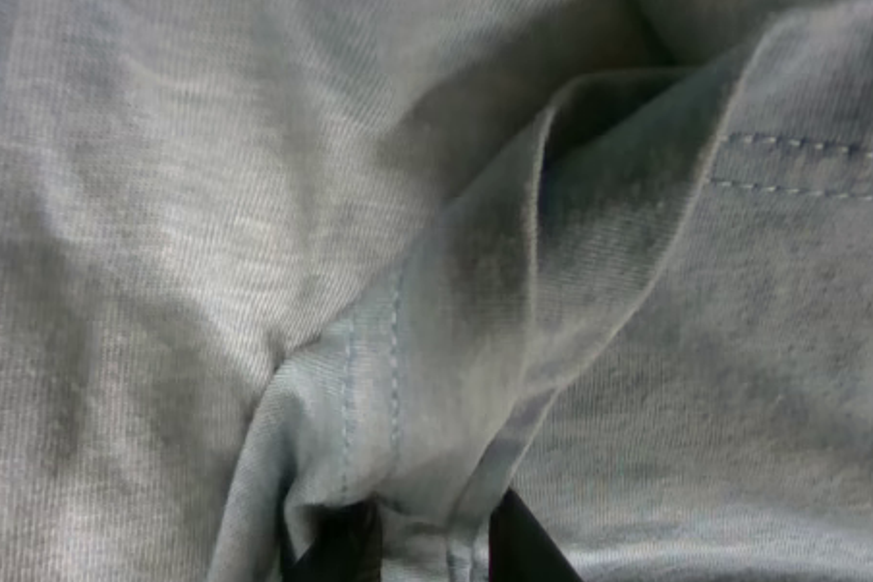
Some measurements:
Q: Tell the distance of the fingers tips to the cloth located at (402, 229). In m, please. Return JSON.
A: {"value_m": 0.05}
